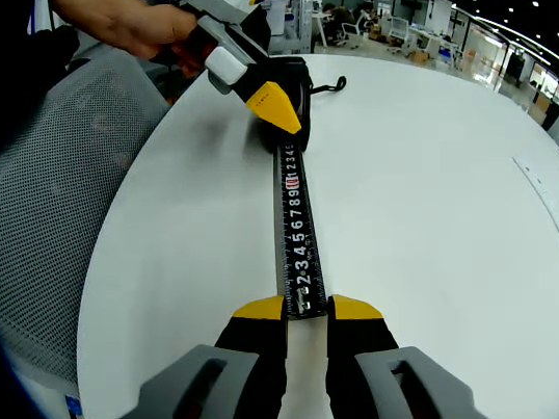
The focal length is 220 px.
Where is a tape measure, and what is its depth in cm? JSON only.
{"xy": [301, 268], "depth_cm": 12.0}
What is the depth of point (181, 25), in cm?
13.2
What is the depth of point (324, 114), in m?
0.273
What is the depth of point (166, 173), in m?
0.194
